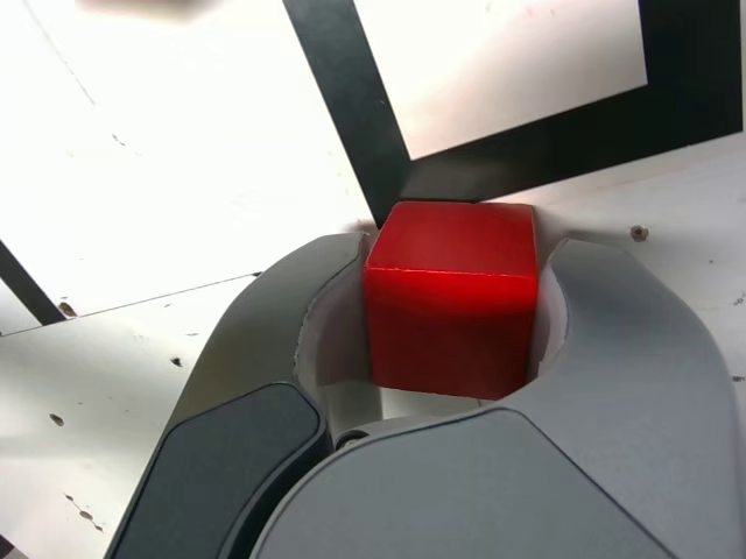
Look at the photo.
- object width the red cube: 4 cm
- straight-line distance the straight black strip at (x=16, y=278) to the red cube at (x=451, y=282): 22 cm
